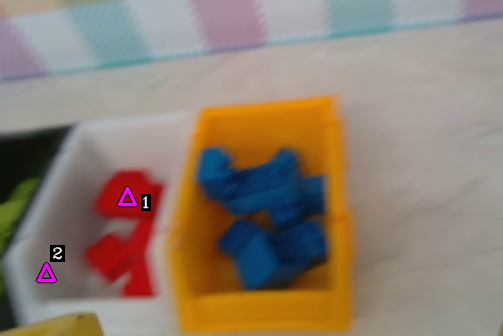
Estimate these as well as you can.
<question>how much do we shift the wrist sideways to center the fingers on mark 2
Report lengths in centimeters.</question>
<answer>left 19.3</answer>
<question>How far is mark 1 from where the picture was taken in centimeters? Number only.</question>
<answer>37.2</answer>
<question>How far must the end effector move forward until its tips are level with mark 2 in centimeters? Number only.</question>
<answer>17.2</answer>
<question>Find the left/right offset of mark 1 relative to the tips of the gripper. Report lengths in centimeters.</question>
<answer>left 16.0</answer>
